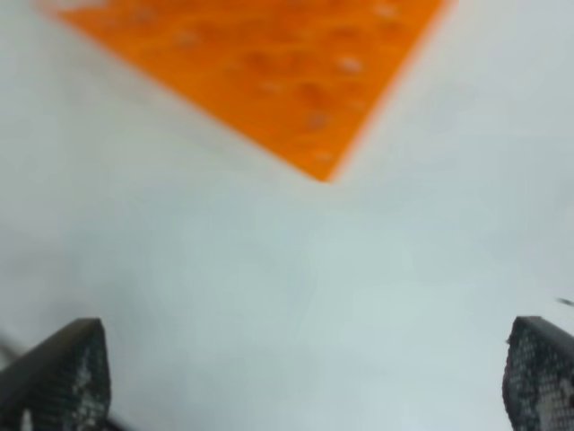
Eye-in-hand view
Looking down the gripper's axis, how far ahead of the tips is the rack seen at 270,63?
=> ~23.4 cm
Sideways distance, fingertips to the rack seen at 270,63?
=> left by 0.6 cm
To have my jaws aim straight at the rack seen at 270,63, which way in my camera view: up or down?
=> up
